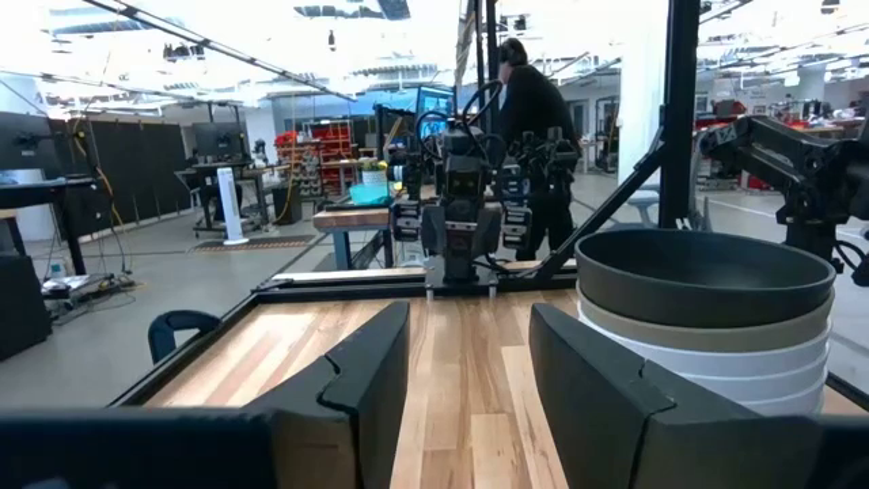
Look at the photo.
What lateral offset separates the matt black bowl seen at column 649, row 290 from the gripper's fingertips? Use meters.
0.111 to the right

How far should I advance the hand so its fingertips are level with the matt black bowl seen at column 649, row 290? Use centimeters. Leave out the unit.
13.2

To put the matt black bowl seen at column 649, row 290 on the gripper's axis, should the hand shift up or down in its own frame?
down

